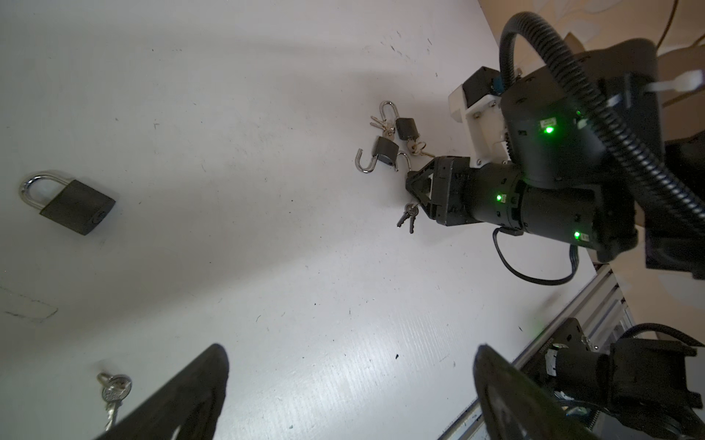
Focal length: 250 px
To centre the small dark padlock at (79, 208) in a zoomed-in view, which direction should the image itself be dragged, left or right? Right
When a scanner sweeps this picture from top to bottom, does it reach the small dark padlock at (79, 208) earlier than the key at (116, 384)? Yes
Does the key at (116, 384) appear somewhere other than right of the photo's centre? Yes
